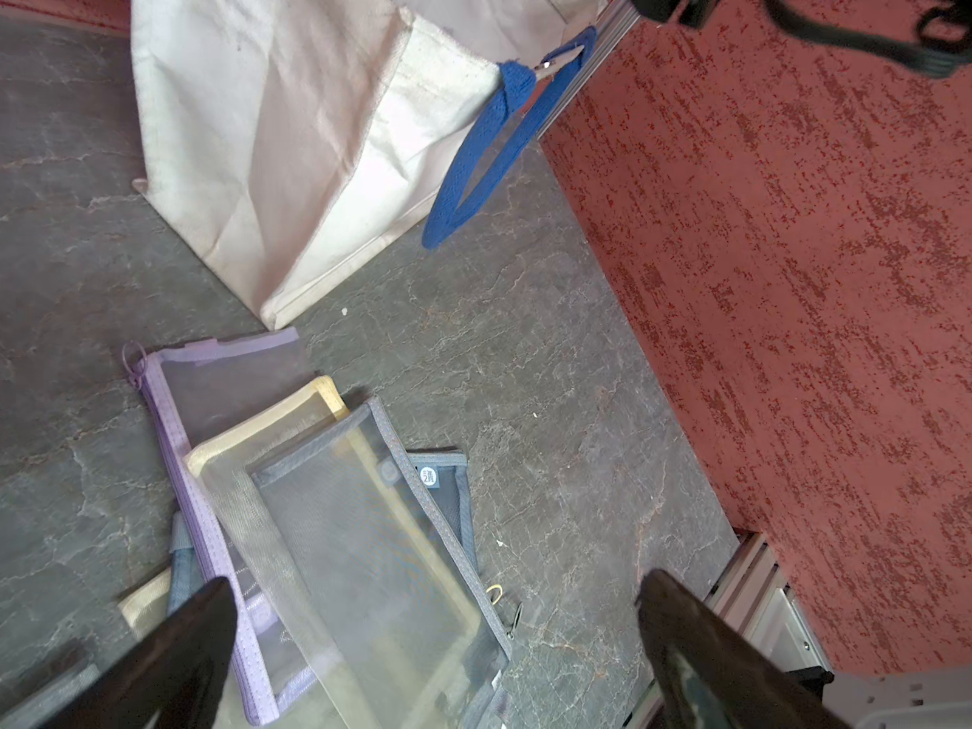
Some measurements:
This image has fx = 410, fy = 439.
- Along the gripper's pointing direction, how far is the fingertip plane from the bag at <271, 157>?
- 22.3 cm
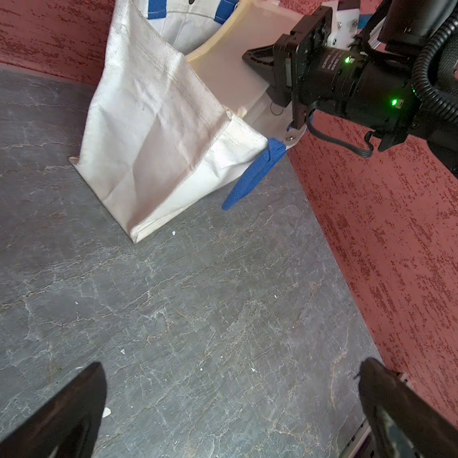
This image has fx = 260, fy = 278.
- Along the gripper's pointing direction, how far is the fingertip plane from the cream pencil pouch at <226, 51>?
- 36.2 cm
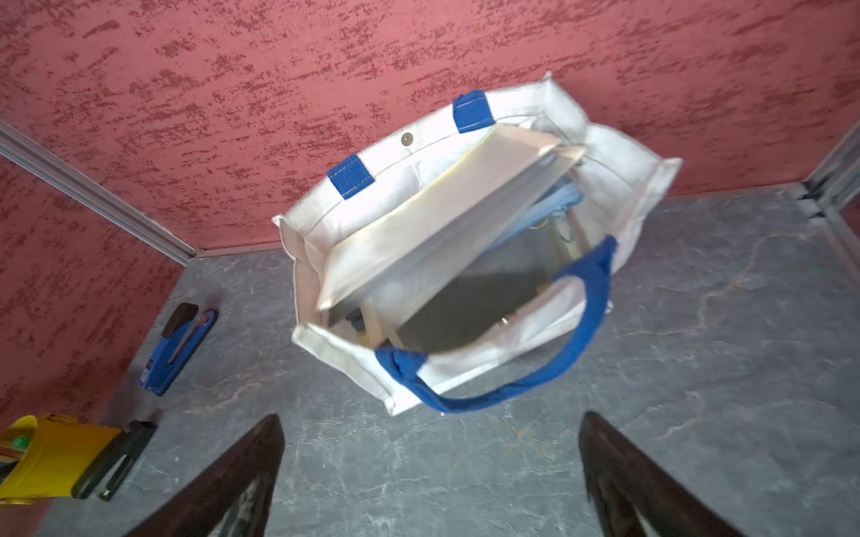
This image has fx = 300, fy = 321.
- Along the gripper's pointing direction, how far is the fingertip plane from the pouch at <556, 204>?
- 16.8 cm
